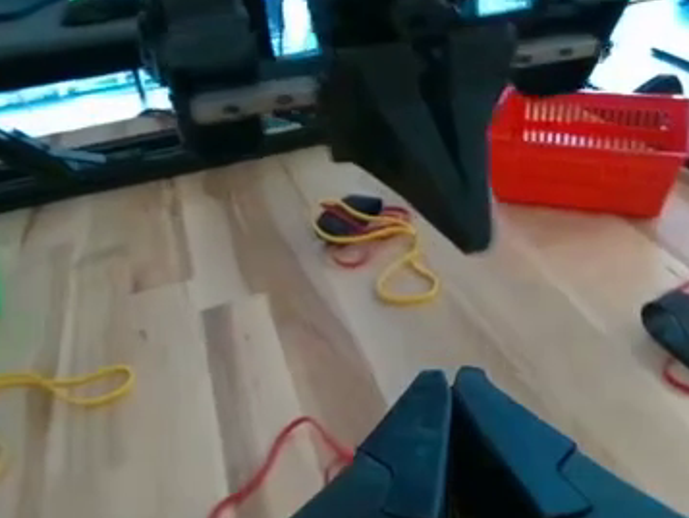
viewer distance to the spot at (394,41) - 23.4 centimeters.
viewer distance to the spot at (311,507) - 6.0 centimeters.
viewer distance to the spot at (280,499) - 28.9 centimeters.
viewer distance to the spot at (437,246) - 45.1 centimeters.
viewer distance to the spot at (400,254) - 44.9 centimeters.
